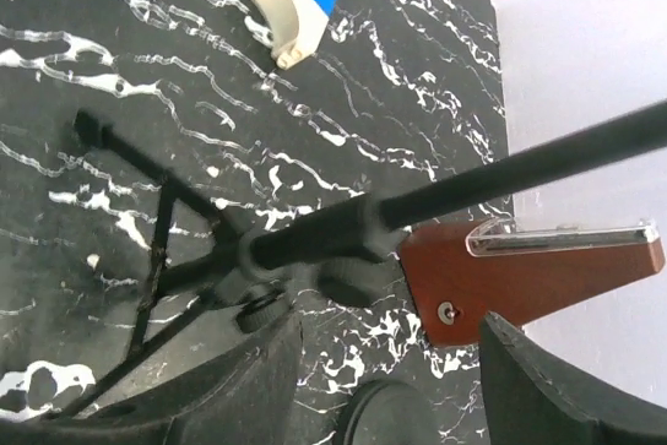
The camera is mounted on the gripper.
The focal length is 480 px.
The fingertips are 163 millimetres off the table.
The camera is 258 millimetres above the table.
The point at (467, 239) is 66 millimetres above the table.
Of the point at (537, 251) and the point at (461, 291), the point at (461, 291) is lower.
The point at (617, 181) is 133 millimetres above the table.
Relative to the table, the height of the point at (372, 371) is 0 millimetres.
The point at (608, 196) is 120 millimetres above the table.
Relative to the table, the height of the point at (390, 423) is 18 millimetres.
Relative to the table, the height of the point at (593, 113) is 116 millimetres.
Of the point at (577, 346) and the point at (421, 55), the point at (577, 346) is higher.
